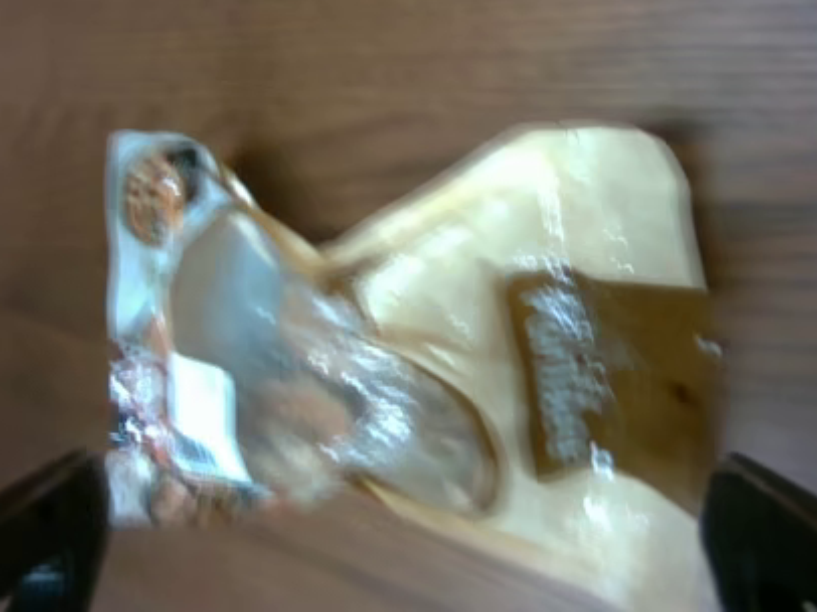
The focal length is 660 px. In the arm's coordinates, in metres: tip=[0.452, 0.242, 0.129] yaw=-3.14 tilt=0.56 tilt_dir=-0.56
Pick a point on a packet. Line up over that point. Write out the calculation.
Packet: pixel (500, 311)
Going straight down, the gripper lands at: (580, 321)
Offset right in the image ≈ -0.023 m
Offset up in the image ≈ 0.002 m
Image right, in the arm's axes = (cos(yaw), sin(yaw)) = (cos(-3.14), sin(-3.14)) = (-1.000, -0.002)
Image up, in the arm's axes = (-sin(yaw), cos(yaw)) = (0.002, -1.000)
Move = offset right × image right + offset up × image up = -0.023 × (-1.000, -0.002) + 0.002 × (0.002, -1.000) = (0.023, -0.002) m
New position = tip + move = (0.452, 0.242) + (0.023, -0.002) = (0.475, 0.240) m
Length of the move = √(0.023² + (-0.002)²) = 0.023 m
Already lined up (within 0.02 m)? 0.023 ≥ 0.02, so no
